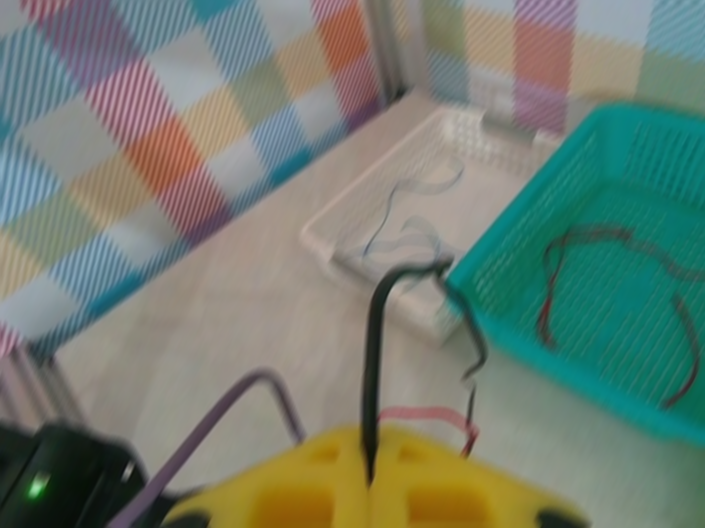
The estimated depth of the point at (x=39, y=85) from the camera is 0.596 m.
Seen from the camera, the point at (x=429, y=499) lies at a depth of 0.072 m.
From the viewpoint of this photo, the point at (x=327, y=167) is 0.829 m away.
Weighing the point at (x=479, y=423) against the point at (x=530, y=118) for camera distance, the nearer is the point at (x=479, y=423).
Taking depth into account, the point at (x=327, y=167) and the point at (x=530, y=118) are 0.317 m apart.
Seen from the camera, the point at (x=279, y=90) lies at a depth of 0.816 m.
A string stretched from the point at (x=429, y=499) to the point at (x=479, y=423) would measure 0.475 m.
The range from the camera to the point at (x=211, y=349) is 0.653 m.
